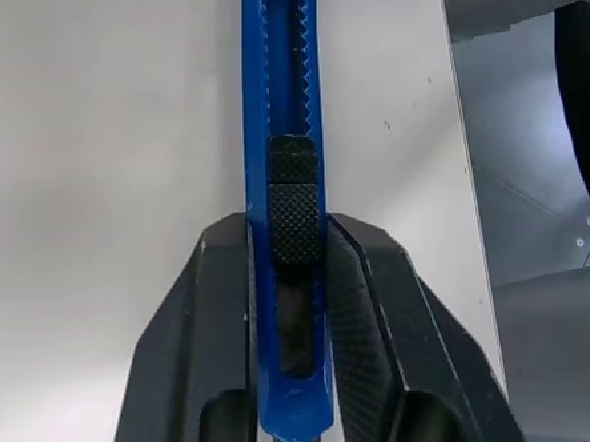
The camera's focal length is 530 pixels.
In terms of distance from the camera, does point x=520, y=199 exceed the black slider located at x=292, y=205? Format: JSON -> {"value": true}
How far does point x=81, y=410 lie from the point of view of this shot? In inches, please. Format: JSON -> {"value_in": 4.0}
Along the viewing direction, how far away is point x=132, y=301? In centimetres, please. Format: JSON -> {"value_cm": 10.5}
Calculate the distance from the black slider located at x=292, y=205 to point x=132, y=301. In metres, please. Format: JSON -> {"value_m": 0.039}
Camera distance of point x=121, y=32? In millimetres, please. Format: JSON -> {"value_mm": 111}
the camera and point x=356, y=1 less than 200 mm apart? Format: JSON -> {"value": true}
